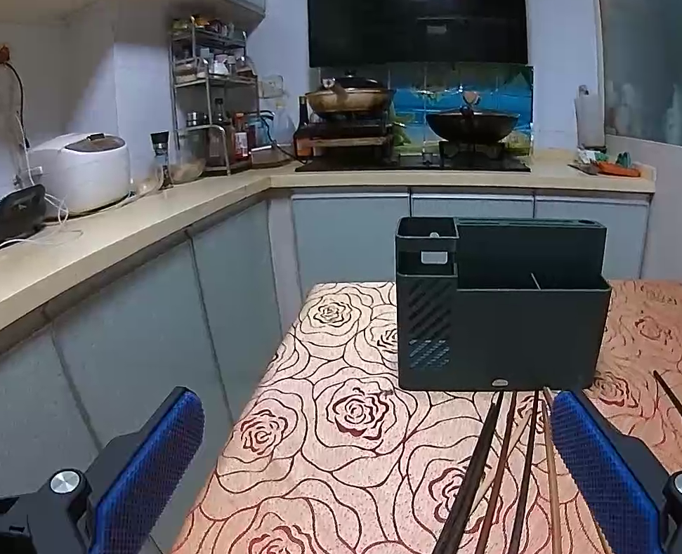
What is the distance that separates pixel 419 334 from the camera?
1.345 ft

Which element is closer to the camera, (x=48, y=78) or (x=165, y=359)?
(x=165, y=359)

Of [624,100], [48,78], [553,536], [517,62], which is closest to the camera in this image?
[553,536]

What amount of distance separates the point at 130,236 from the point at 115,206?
1.349 feet

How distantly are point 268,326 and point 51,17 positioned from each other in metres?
1.317

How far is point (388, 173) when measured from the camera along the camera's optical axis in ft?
4.070

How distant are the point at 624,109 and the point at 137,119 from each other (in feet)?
5.518

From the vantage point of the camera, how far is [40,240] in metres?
0.782

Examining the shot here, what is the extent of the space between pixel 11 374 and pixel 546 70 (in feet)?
6.257

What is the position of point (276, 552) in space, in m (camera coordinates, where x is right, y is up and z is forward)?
(-0.049, -0.193, 0.258)

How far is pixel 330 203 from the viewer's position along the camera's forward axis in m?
1.310

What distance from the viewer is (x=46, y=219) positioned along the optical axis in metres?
0.962

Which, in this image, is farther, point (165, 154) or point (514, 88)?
point (514, 88)

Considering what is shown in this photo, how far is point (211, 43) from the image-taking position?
141.8 cm

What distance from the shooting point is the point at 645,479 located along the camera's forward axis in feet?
0.216

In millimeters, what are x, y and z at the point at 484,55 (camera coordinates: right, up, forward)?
(530, 844, 1424)

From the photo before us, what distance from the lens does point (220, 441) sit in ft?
3.484

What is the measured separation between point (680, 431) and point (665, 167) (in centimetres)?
100.7

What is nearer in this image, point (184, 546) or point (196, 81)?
point (184, 546)

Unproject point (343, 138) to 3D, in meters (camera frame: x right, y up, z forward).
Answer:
(0.003, 0.453, 1.373)

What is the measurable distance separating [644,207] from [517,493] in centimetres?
117.4

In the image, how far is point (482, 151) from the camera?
1431 millimetres

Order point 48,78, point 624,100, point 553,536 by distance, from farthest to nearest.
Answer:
point 624,100, point 48,78, point 553,536
